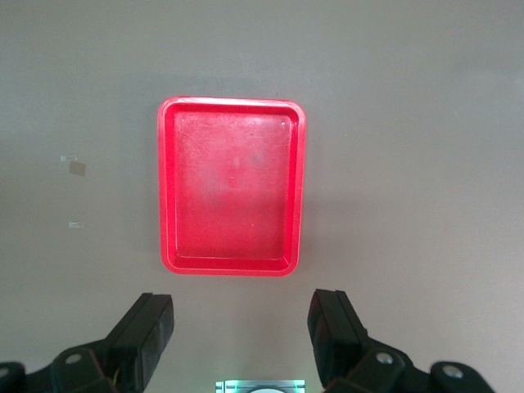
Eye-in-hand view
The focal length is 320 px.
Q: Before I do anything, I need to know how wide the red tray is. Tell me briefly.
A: It's about 261 mm across.
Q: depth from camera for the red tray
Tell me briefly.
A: Roughly 600 mm.
